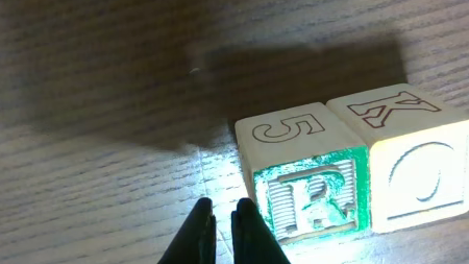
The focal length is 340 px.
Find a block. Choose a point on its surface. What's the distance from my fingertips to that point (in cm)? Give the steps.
Where the fingertips would meet: at (217, 217), depth ≈ 9.5 cm
Block: at (421, 135), depth ≈ 8.3 cm
Ahead = object depth - fingertip depth = 8.3 - 9.5 = -1.2 cm
Right of the fingertips ≈ 5.0 cm
Down from the fingertips ≈ -2.4 cm
Total distance = √(ahead² + right² + down²) = √((-1.2)² + 5.0² + (-2.4)²) = 5.7 cm
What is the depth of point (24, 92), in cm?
10.1
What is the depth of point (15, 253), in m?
0.120
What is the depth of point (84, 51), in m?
0.098
